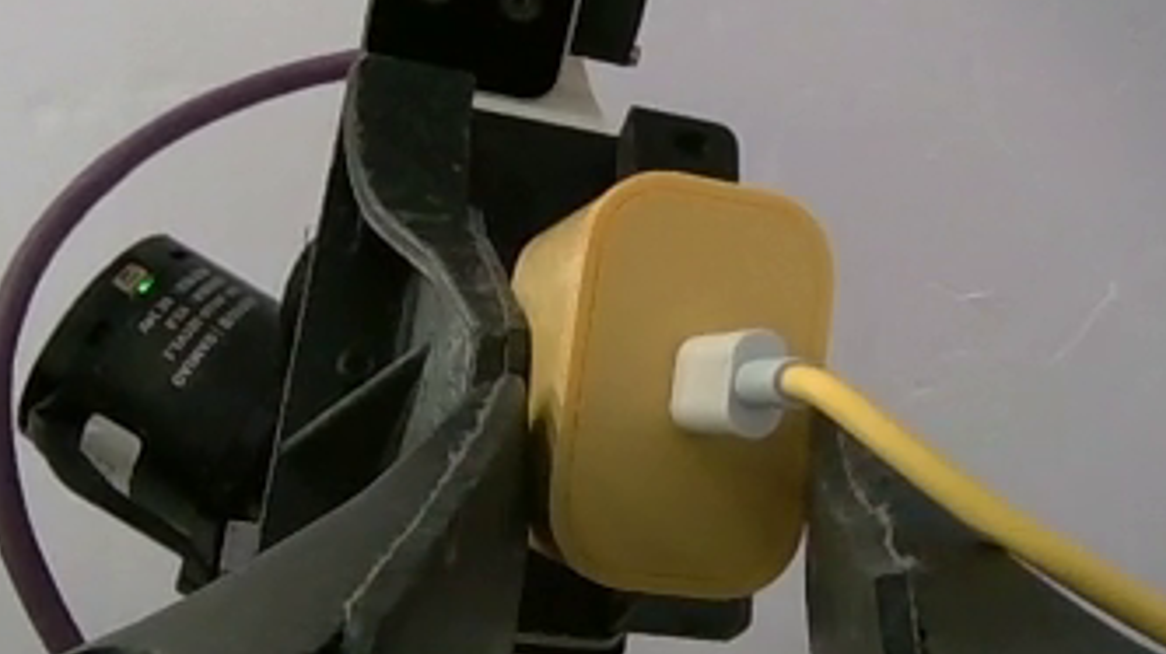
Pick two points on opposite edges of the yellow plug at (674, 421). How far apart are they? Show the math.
Actual span ≈ 4.2 cm
Opposite edges: (674, 173), (674, 592)
Apparent span = 592 - 173 = 419 px
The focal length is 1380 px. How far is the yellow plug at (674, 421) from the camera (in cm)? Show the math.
Depth = focal length × actual span / apparent span = 1380 × 4.2 / 419 = 13.8 cm
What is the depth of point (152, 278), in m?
0.31
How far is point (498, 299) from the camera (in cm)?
17.0
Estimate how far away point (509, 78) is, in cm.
29.2
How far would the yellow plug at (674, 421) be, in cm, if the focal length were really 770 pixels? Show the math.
Depth = focal length × actual span / apparent span = 770 × 4.2 / 419 = 7.7 cm
